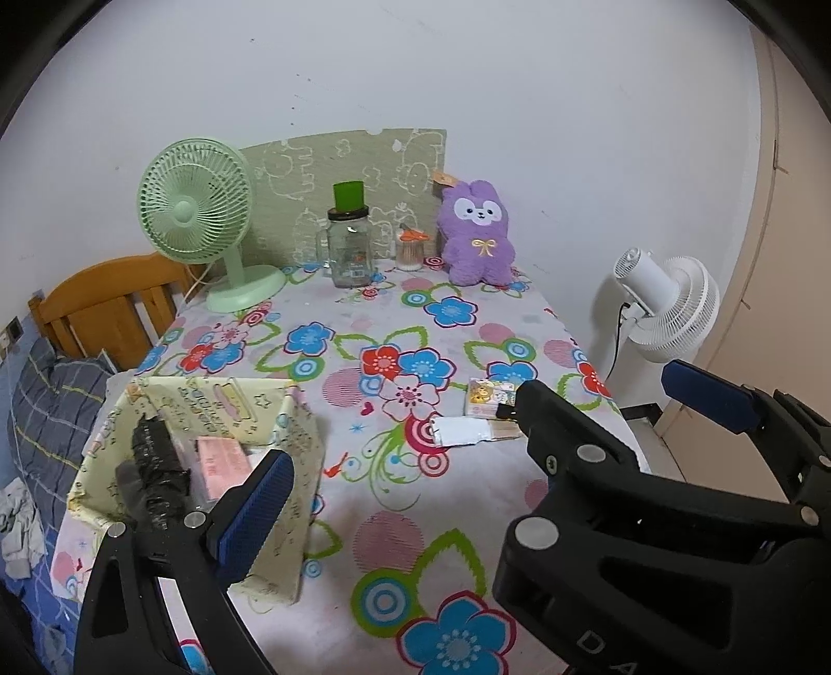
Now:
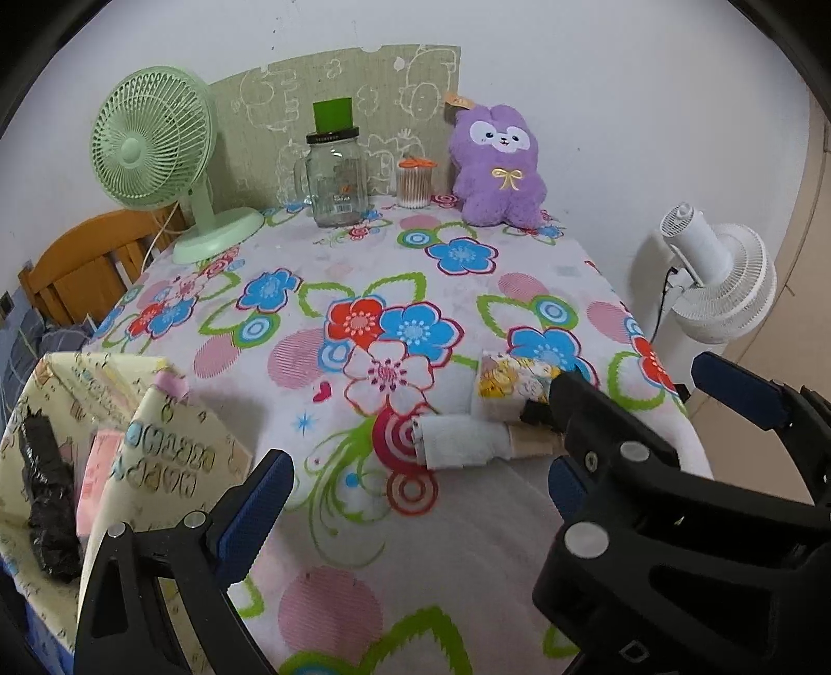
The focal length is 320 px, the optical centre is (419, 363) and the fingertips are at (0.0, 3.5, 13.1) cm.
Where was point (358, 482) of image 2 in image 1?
[398, 460]
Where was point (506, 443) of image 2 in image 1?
[488, 431]
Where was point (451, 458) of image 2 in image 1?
[455, 441]
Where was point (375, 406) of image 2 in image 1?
[404, 416]
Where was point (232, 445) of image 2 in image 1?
[318, 439]
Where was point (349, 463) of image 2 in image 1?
[392, 449]
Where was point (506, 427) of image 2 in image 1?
[487, 421]
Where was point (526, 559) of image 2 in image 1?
[508, 500]
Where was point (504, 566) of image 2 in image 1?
[495, 502]
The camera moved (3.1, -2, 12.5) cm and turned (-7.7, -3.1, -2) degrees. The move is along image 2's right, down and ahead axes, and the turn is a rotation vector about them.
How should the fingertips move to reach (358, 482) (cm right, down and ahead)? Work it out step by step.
Same point in image 1: (398, 460)
Lens distortion: small
Without the rotation = (398, 460) rotated by (7.7, 3.1, 2) degrees = (413, 414)
Shift in y = 414 - 482 = -68 px
Pixels from centre = 414 - 363 = 51 px
Depth = (focal length * move down - pixels from centre * move ahead) / shift = (320 * (-2) - 51 * 12.5) / (-68) = (-640 - 637.5) / (-68) = -1277.5 / (-68) = 18.8 cm
Right of the camera ≈ -3.8 cm
Down from the camera ≈ 7.4 cm
Offset = (right, down, depth) - fingertips = (-3.8, 7.4, 18.8) - (0.0, 3.5, 13.1) = (-3.8, 3.9, 5.7) cm
Would closing now pinch that exact spot? no
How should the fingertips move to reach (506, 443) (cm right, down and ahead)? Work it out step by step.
Same point in image 1: (488, 431)
Lens distortion: small
Without the rotation = (488, 431) rotated by (7.7, 3.1, 2) degrees = (503, 390)
Shift in y = 390 - 443 = -53 px
Pixels from centre = 390 - 363 = 27 px
Depth = (focal length * move down - pixels from centre * move ahead) / shift = (320 * (-2) - 27 * 12.5) / (-53) = (-640 - 337.5) / (-53) = -977.5 / (-53) = 18.4 cm
Right of the camera ≈ 5.3 cm
Down from the camera ≈ 4.9 cm
Offset = (right, down, depth) - fingertips = (5.3, 4.9, 18.4) - (0.0, 3.5, 13.1) = (5.3, 1.4, 5.3) cm
Would closing now pinch that exact spot? no
